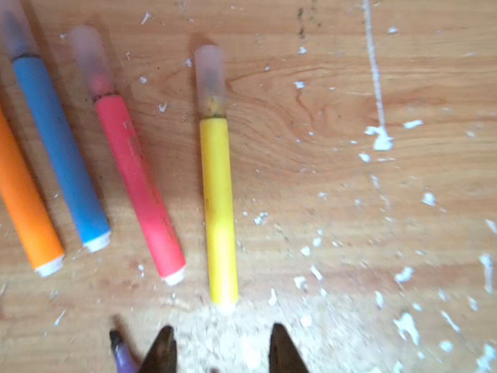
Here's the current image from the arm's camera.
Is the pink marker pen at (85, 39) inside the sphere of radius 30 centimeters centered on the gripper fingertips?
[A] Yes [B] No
A
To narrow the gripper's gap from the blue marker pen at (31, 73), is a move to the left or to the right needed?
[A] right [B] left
B
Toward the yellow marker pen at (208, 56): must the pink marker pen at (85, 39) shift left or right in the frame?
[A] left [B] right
B
